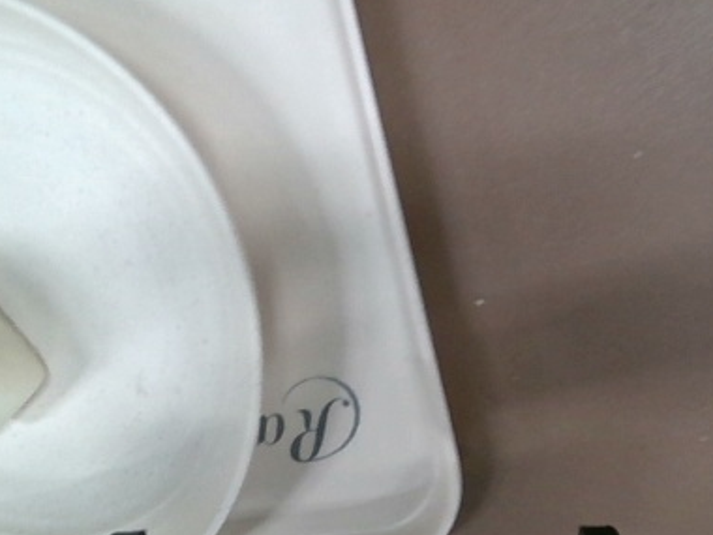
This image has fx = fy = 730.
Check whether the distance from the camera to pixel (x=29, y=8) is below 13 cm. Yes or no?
No.
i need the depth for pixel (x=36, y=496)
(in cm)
25.9 cm.
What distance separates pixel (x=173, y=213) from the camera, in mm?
223 mm.
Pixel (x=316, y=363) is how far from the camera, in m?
0.223 m.
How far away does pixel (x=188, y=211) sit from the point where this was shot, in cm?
22.2 cm.
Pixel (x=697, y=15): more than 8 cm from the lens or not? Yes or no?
Yes.
